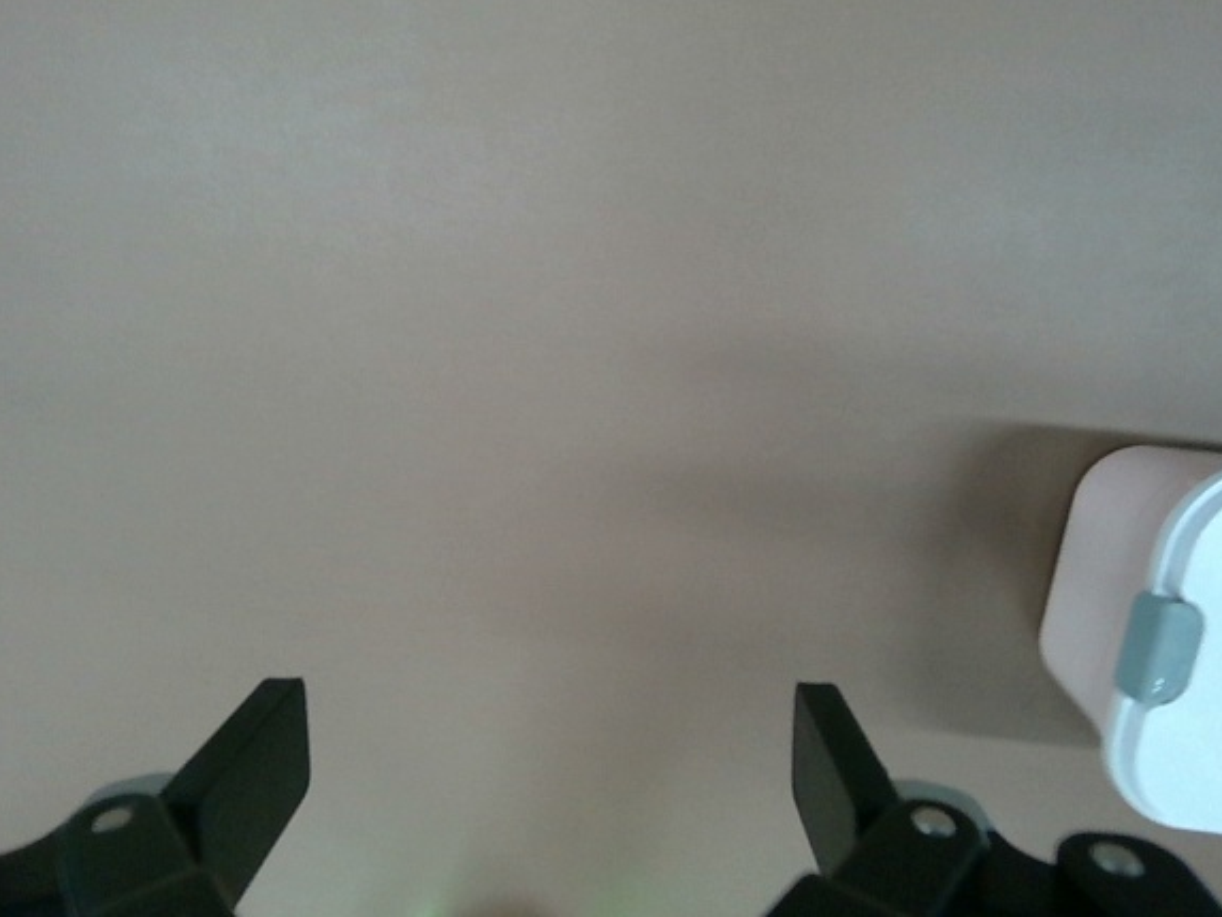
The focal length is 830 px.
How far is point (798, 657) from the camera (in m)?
0.64
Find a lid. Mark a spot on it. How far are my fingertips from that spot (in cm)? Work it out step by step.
Where the fingertips would meet: pixel (549, 726), depth ≈ 16.4 cm
Lid: pixel (1188, 745), depth ≈ 48.3 cm
Forward = object depth - fingertip depth = 48.3 - 16.4 = 31.9 cm
Right of the fingertips ≈ 35.6 cm
Down from the fingertips ≈ 13.3 cm
Total distance = √(forward² + right² + down²) = √(31.9² + 35.6² + 13.3²) = 49.6 cm
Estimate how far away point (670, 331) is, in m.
0.59
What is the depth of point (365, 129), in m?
0.56
